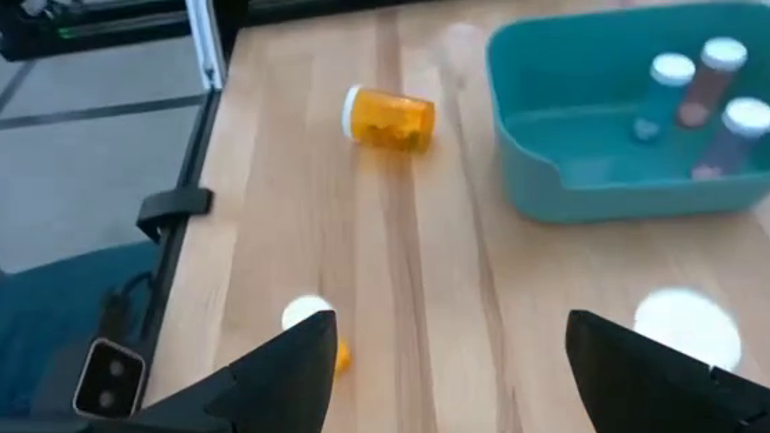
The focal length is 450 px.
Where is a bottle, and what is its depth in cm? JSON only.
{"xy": [723, 57], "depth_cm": 30.3}
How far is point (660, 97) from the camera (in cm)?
31.4
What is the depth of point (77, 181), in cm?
161.4
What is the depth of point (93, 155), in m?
1.689
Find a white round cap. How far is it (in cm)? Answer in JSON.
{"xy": [671, 66], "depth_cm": 30.2}
